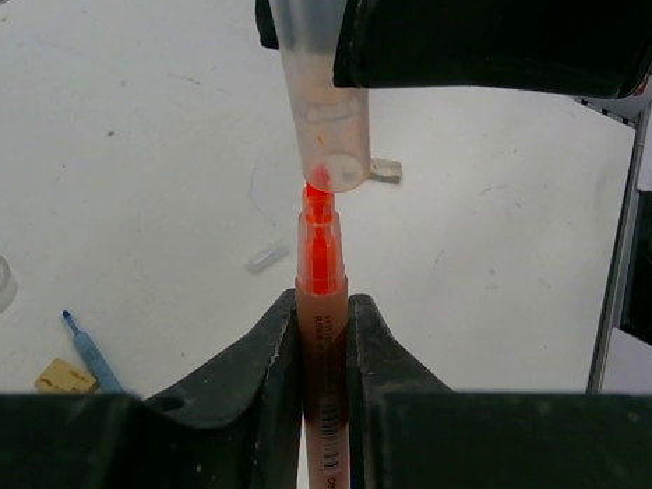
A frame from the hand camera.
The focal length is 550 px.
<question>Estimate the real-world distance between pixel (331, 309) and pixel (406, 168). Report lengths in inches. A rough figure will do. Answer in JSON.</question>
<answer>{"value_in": 18}</answer>
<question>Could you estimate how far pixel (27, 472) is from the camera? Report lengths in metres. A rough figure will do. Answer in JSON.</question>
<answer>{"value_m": 0.03}</answer>
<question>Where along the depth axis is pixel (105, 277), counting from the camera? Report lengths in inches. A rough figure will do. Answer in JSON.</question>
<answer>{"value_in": 17}</answer>
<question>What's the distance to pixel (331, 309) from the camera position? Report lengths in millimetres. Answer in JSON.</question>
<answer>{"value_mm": 113}</answer>
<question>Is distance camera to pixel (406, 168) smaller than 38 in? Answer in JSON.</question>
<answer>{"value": true}</answer>
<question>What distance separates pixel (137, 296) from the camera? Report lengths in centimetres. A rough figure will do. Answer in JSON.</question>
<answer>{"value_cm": 43}</answer>
